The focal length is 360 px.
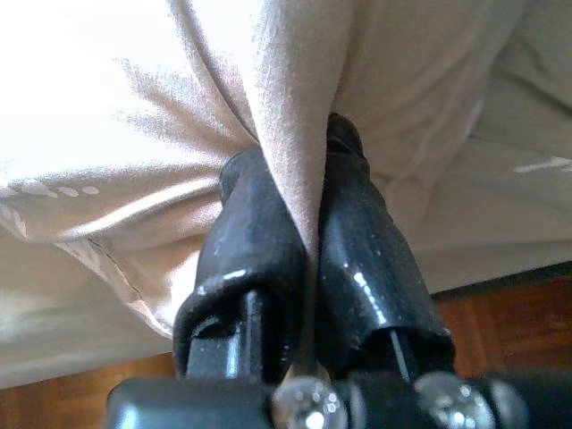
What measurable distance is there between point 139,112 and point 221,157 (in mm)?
23

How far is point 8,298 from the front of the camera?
19.7 centimetres

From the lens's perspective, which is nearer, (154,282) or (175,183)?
(175,183)

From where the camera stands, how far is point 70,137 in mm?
97

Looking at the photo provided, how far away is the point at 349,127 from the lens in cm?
7.7

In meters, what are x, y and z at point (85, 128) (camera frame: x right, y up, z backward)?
(-0.053, 0.022, -0.095)

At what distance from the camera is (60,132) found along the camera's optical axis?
0.319 feet

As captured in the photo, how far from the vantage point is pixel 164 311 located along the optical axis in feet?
0.410

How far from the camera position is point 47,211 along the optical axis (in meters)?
0.113

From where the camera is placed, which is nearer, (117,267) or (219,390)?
(219,390)

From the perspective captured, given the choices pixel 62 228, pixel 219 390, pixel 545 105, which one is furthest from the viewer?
pixel 545 105

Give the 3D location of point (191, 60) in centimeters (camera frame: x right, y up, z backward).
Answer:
(-2.1, 3.3, -7.8)

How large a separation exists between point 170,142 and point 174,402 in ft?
0.199

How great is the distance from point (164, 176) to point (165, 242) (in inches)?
1.15

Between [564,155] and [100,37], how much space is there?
18.7 cm

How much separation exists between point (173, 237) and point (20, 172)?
4.6cm

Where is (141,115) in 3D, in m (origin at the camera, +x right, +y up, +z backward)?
(-0.036, 0.023, -0.088)

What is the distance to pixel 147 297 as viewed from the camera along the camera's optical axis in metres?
0.131

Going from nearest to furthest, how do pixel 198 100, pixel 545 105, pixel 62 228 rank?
pixel 198 100 < pixel 62 228 < pixel 545 105

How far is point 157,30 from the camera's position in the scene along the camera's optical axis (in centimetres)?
7.9

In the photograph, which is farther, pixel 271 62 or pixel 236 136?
pixel 236 136

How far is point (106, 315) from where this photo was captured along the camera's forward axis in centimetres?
20.9

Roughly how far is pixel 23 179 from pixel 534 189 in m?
0.199
